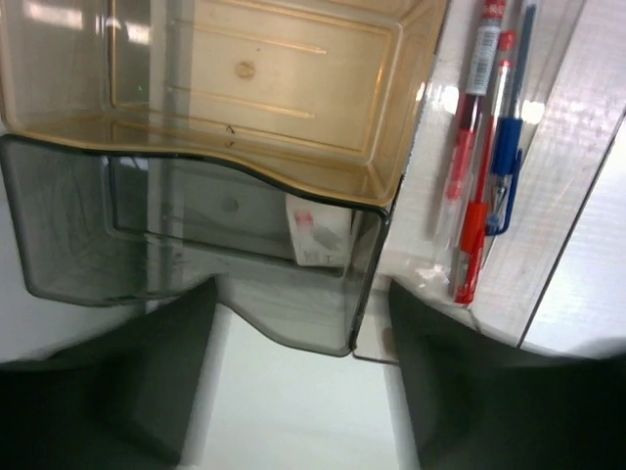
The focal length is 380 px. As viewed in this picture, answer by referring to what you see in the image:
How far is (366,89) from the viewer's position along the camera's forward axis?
7.81 inches

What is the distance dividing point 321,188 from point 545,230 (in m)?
0.147

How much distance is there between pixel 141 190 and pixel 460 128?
183 mm

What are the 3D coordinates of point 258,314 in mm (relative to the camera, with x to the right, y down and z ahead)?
(-30, 41, 200)

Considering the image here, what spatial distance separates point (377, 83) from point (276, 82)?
5.2 cm

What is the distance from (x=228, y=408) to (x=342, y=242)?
0.543 feet

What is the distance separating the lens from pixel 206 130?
0.690ft

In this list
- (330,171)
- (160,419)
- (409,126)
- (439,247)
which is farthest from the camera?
(439,247)

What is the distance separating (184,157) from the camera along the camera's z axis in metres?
0.170

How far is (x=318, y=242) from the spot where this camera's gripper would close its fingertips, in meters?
0.073

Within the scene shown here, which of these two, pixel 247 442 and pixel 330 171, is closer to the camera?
pixel 330 171

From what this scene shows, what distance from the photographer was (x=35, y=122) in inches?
6.28

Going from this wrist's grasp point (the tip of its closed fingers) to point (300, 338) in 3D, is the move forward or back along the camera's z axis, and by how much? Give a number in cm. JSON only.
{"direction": "forward", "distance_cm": 3.8}

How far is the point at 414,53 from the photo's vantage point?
15.7 centimetres

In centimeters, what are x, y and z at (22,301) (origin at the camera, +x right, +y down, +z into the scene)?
(-20.3, 4.5, 26.1)

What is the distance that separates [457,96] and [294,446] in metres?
0.273

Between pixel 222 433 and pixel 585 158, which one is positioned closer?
pixel 585 158

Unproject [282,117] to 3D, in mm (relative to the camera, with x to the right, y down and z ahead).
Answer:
(-19, -63, 206)

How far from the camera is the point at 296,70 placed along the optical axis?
19.7cm

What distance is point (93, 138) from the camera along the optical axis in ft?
0.543

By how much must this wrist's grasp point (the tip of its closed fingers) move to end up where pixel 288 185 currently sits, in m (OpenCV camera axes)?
(-0.005, -0.039, 0.007)

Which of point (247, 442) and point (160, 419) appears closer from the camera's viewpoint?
point (160, 419)

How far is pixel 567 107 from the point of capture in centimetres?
19.6

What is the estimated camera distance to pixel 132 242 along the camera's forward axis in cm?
23.7

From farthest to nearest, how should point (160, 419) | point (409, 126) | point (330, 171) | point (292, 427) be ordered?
point (292, 427) → point (330, 171) → point (409, 126) → point (160, 419)

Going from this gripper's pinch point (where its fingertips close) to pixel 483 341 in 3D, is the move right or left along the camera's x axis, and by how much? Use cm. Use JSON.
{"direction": "right", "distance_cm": 4.2}

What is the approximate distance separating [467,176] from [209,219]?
0.489 feet
